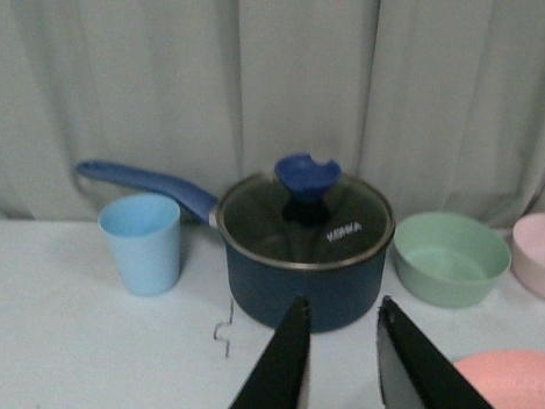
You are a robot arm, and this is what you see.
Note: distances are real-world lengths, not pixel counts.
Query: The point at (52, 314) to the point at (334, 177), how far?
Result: The point at (52, 314) and the point at (334, 177) are 12 inches apart.
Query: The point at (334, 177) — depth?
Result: Relative to the camera, the point at (334, 177) sits at a depth of 16 inches.
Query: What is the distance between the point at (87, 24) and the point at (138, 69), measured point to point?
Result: From the point at (87, 24) to the point at (138, 69) it is 2 inches.
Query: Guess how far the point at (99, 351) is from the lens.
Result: Measured from the camera, the point at (99, 351) is 17 inches away.
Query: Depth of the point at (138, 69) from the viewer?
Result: From where the picture was taken, the point at (138, 69) is about 17 inches away.
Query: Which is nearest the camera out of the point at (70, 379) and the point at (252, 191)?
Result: Between the point at (70, 379) and the point at (252, 191), the one that comes first in depth is the point at (70, 379).
